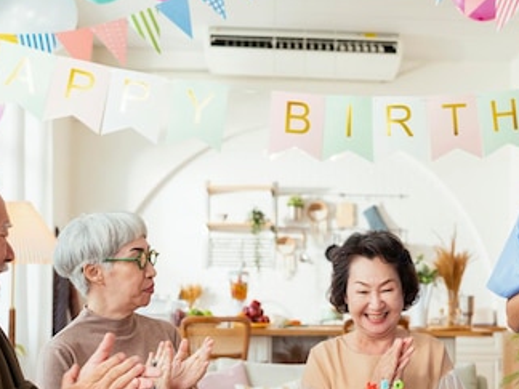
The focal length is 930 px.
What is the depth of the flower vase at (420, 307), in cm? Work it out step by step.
Endpoints: (422, 284), (413, 330)
Real size: about 34.4 cm
Apparent size = sqrt((422 - 413)^2 + (330 - 284)^2) = 47 px
Distance from the camera = focal length * real size / apparent size = 930 * 34.4 / 47 = 680.7 cm
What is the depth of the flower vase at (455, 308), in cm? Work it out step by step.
Endpoints: (454, 290), (454, 327)
Real size: about 27.0 cm
Apparent size = 327 - 290 = 37 px
Distance from the camera = focal length * real size / apparent size = 930 * 27.0 / 37 = 678.6 cm
